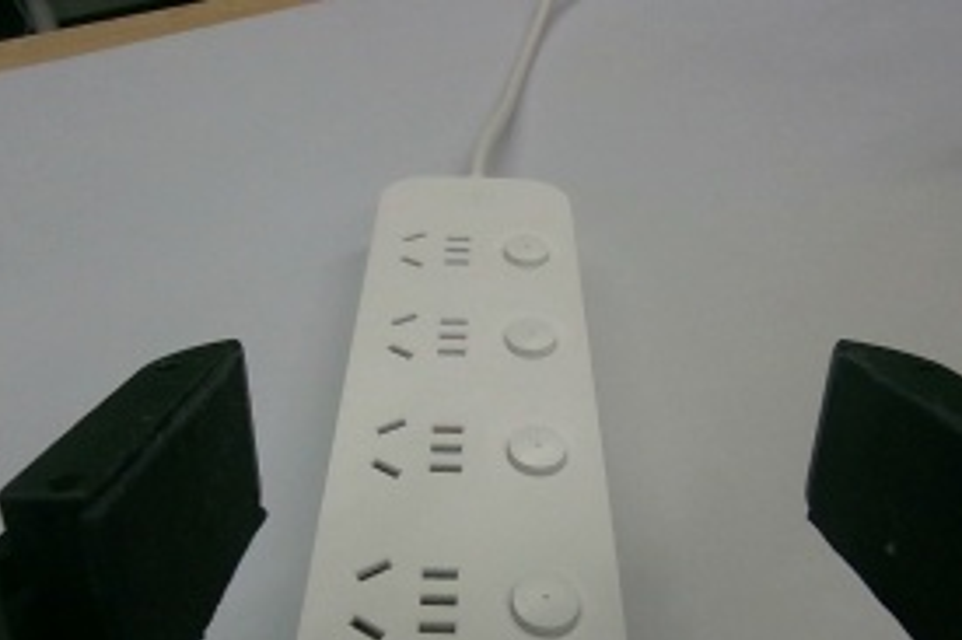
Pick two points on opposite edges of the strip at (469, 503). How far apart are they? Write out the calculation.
Actual size ~ 6.9 cm
Opposite edges: (320, 523), (608, 486)
Apparent size = sqrt((608 - 320)**2 + (523 - 486)**2) = 290 px
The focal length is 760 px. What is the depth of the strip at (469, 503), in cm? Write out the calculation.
Distance = focal length * actual size / apparent size = 760 * 6.9 / 290 = 18.1 cm
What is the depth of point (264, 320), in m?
0.269
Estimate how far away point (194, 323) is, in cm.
26.7
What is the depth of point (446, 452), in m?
0.191
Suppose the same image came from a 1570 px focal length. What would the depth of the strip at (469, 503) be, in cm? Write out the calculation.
Distance = focal length * actual size / apparent size = 1570 * 6.9 / 290 = 37.4 cm
